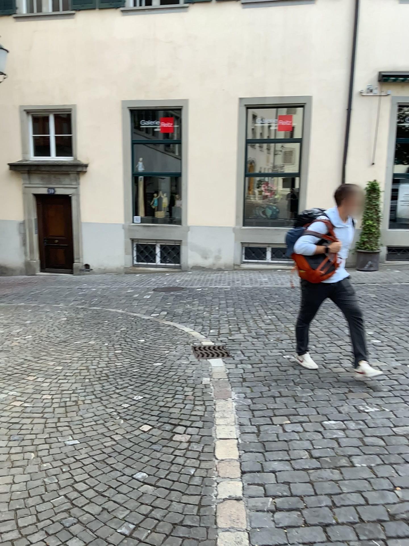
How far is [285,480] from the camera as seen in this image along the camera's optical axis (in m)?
2.47

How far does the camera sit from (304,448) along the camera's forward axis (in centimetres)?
281

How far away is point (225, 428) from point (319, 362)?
1.60 m

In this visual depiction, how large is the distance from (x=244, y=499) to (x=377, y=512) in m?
0.64

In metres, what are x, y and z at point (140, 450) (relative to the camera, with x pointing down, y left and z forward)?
(1.11, 0.40, 2.81)

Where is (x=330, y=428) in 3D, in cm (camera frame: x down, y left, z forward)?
(106, -84, 306)

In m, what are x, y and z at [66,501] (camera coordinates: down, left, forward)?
(1.16, 0.71, 2.29)

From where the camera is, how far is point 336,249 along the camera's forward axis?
4.02 m

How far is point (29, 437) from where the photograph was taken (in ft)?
9.67

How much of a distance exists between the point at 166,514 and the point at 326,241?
256 centimetres

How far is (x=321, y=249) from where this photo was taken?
154 inches

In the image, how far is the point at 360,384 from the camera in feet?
12.6

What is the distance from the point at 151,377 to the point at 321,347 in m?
1.87

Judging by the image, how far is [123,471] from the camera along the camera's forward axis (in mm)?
2568

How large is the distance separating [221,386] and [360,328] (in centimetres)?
134

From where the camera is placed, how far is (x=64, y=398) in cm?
359

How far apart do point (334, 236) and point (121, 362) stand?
2376mm

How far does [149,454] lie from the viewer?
9.06 feet
